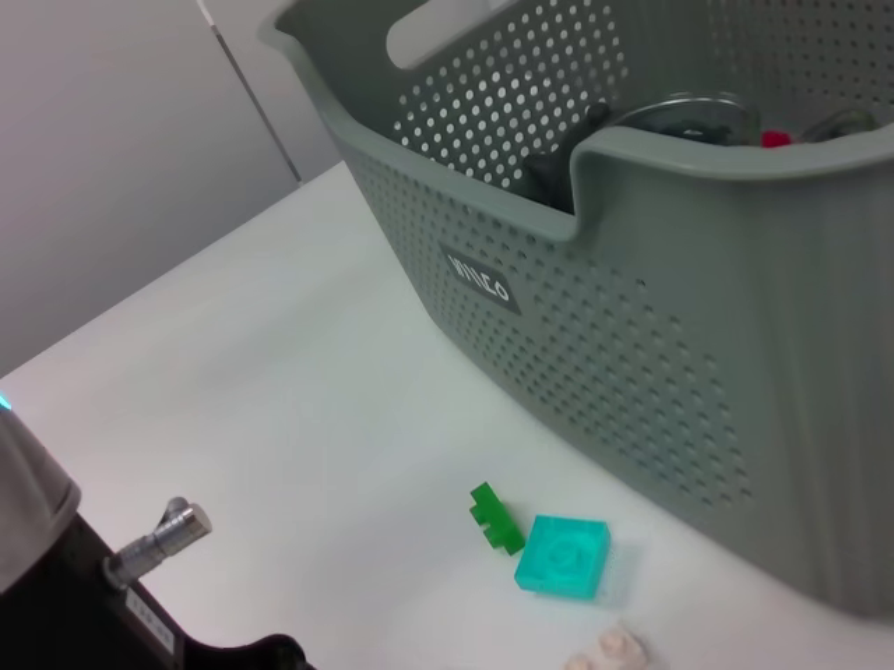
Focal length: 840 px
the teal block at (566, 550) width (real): 3.3 centimetres
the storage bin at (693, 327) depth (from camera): 23.6 centimetres
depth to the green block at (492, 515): 37.3 centimetres
